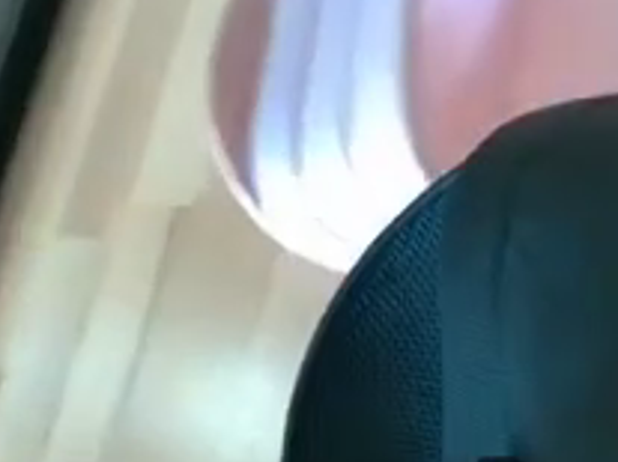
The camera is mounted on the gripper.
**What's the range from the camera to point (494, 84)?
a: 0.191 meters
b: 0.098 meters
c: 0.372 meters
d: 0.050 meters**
a

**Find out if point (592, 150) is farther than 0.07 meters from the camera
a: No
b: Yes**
b

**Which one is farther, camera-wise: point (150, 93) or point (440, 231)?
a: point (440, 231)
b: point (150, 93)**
b

